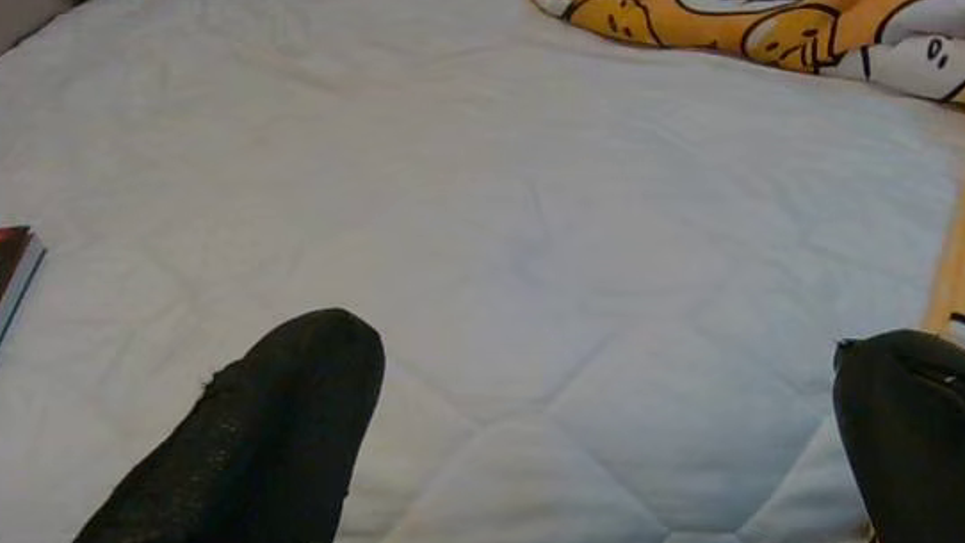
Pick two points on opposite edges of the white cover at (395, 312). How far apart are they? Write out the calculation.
True size ≈ 56.7 cm
Edges: (20, 312), (921, 312)
Apparent size = 921 - 20 = 901 px
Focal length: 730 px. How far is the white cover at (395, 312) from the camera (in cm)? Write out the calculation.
Distance from the camera = focal length · true size / apparent size = 730 · 56.7 / 901 = 45.9 cm
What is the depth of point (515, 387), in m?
0.40
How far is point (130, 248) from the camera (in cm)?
53.4
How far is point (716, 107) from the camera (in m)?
0.66
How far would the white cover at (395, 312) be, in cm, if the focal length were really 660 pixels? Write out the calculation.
Distance from the camera = focal length · true size / apparent size = 660 · 56.7 / 901 = 41.5 cm
